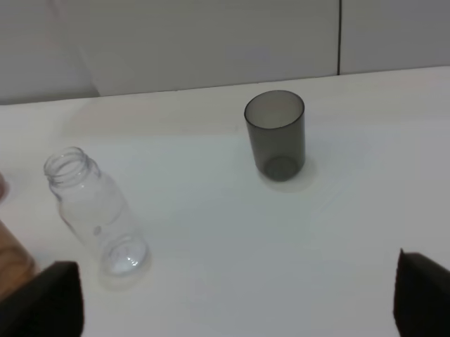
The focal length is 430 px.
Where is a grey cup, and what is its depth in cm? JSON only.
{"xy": [275, 134], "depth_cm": 48.5}
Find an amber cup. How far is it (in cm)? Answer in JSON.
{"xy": [10, 269], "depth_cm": 47.6}
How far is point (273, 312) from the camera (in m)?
0.450
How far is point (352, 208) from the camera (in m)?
0.520
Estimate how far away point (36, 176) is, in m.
0.657
